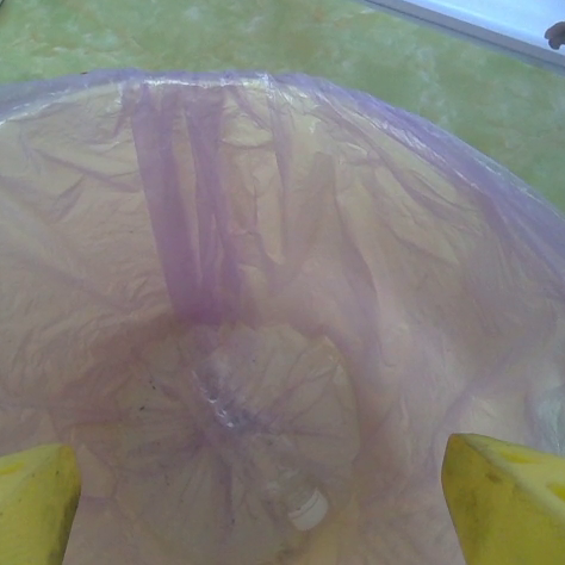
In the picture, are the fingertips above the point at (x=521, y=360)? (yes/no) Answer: no
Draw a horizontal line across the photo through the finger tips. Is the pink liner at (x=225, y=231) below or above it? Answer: above
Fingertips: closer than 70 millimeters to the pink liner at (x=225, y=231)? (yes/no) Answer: no
